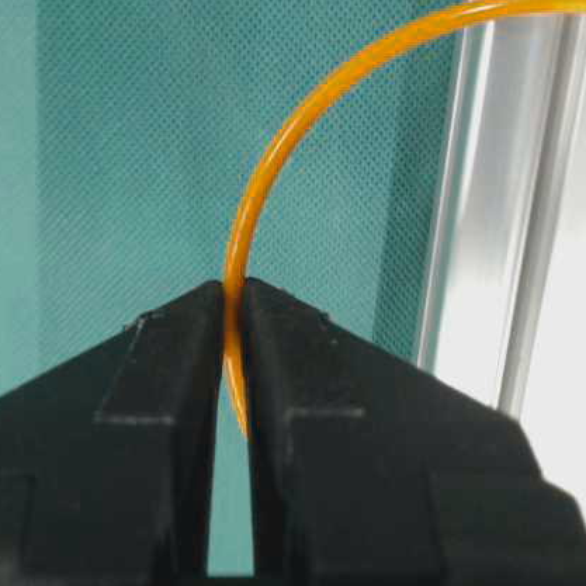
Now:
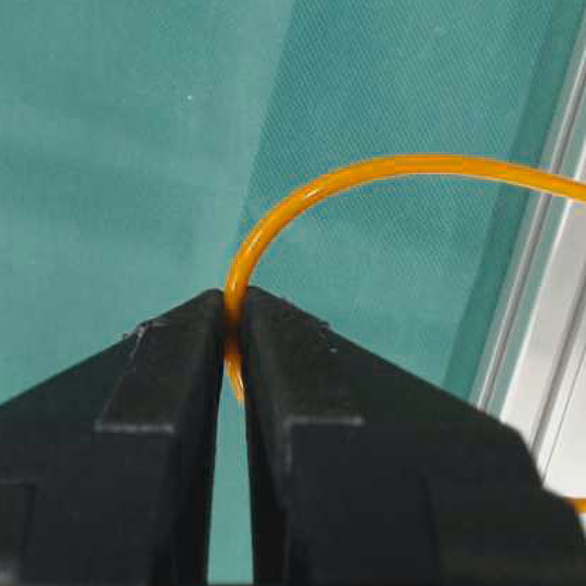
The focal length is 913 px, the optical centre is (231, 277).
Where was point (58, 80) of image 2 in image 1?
out of view
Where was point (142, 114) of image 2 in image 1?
out of view
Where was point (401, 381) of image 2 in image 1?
on the gripper
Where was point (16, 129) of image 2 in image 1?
out of view
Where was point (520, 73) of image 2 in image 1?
out of view
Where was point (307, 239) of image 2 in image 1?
out of view
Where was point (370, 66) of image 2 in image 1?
out of view
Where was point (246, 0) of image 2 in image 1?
out of view
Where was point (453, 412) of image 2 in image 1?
on the gripper
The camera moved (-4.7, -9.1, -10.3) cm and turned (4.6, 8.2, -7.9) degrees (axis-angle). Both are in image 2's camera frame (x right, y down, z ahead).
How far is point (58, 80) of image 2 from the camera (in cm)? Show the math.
Same point in image 1: out of view, so can't triangulate
Depth by eye ≈ 27.5 cm
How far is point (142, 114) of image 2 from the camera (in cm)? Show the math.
Same point in image 1: out of view, so can't triangulate
Depth by eye ≈ 27.7 cm
